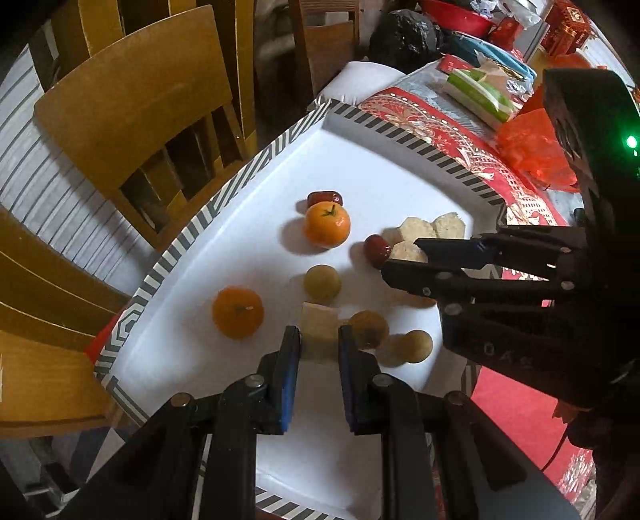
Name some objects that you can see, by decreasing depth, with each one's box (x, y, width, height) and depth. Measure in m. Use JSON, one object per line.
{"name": "red date", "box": [307, 191, 36, 17], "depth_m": 0.193}
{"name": "white tray", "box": [95, 104, 409, 416], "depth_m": 0.148}

